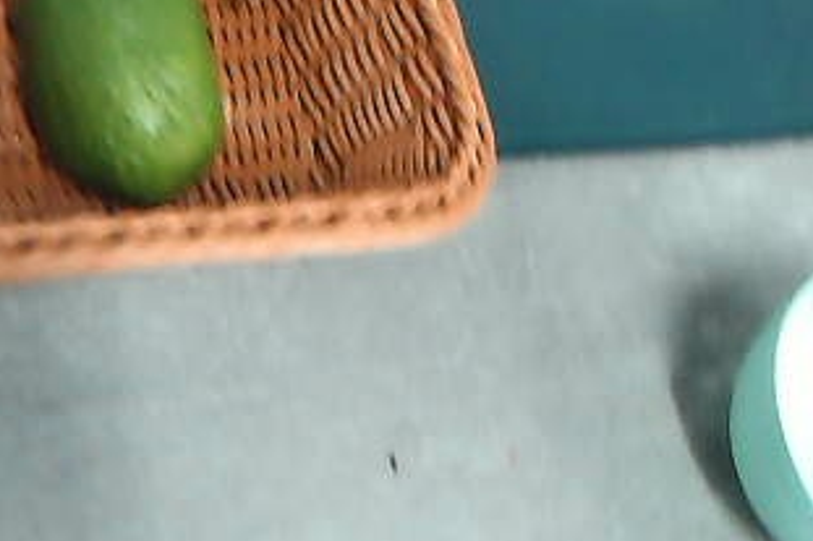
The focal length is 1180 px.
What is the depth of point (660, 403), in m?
0.43
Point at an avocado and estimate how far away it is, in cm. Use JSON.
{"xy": [113, 24], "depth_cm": 32.0}
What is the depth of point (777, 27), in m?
0.53
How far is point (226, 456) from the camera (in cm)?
35.6
